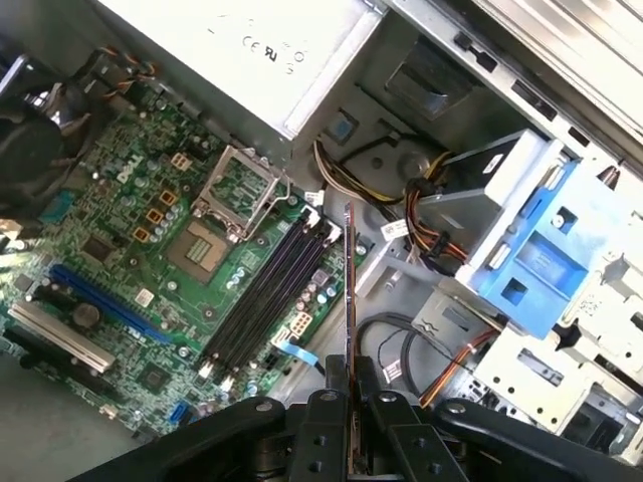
<question>How far are the green circuit board near (x=117, y=220) and the motherboard near (x=179, y=276) from each other in cm? Spell it out.</question>
<answer>seven centimetres</answer>
<question>How wide does the processor chip near (x=197, y=250) measure in cm? Spell it out.</question>
<answer>four centimetres</answer>
<question>How far away does the processor chip near (x=197, y=250) sit from the point where this was shot in cm? Spell it out.</question>
<answer>thirty-three centimetres</answer>
